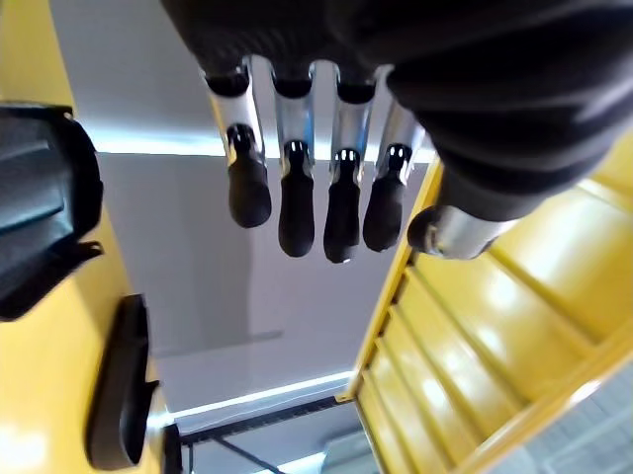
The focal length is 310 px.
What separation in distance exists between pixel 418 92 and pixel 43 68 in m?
0.467

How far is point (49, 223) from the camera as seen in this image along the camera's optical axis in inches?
9.63

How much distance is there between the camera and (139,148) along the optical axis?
2.386 feet

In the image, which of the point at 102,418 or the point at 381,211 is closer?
the point at 381,211

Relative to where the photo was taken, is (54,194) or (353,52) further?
(54,194)

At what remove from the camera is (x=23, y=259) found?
21.8 centimetres

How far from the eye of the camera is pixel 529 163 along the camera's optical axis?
0.052 metres

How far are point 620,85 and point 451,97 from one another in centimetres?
2.2

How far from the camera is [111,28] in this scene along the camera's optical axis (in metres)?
0.578

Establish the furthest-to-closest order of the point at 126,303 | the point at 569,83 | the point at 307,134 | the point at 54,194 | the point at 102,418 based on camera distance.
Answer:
the point at 126,303
the point at 102,418
the point at 54,194
the point at 307,134
the point at 569,83

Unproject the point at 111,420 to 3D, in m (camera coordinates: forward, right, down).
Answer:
(0.374, -0.258, 0.200)

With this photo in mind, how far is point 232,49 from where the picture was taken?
0.218 ft

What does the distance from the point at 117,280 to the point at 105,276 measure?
0.054m

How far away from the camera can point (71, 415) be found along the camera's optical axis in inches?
13.18

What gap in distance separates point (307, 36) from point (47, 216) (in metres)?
0.282

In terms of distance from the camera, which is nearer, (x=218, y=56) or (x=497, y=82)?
(x=497, y=82)

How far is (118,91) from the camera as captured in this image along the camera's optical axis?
645mm

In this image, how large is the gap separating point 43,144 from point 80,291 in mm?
193

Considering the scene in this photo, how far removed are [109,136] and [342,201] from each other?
0.772 metres

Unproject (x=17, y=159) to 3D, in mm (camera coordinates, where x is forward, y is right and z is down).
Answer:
(214, -215, -68)

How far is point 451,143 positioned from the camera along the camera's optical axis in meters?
0.058

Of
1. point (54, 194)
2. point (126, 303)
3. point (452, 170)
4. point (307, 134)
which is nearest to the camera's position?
point (452, 170)

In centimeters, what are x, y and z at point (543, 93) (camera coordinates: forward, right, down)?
(4.4, 3.1, -2.3)
